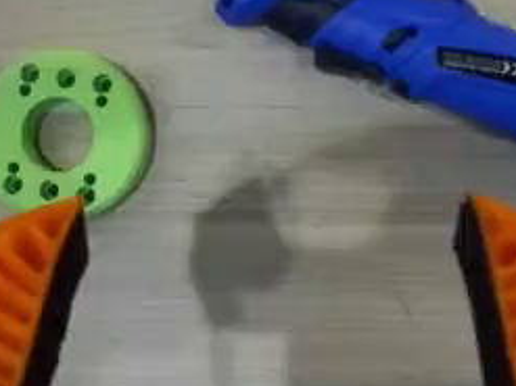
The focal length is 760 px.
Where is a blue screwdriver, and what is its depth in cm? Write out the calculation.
Position in the image: (402, 38)
Endpoints: (436, 104), (472, 6)
Size in the image = √((472 − 436)² + (104 − 6)²) = 104 px
Real size ≈ 4.9 cm
Depth = focal length × real size / size in the image = 760 × 4.9 / 104 = 35.8 cm
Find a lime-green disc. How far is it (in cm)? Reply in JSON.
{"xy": [59, 76], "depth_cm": 39.0}
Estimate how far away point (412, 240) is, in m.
0.390
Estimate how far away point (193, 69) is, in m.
0.403
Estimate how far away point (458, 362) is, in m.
0.386
